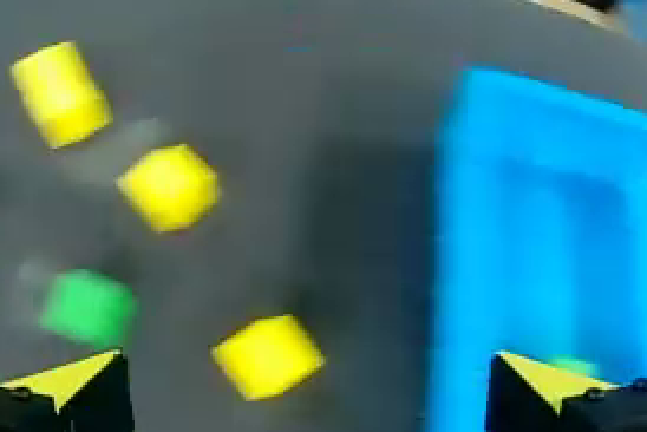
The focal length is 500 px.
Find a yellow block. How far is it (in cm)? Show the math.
Location: (173, 185)
Endpoints: (147, 157), (198, 218)
Size in pixels = √((198 - 147)² + (218 - 157)²) = 80 px
True size ≈ 4.5 cm
Depth = focal length × true size / size in pixels = 500 × 4.5 / 80 = 28.1 cm
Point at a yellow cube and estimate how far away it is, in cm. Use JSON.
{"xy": [268, 357], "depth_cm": 22.3}
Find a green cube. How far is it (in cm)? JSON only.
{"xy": [88, 308], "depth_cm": 22.3}
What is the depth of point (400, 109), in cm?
33.5
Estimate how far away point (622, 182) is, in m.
0.32
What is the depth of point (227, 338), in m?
0.26
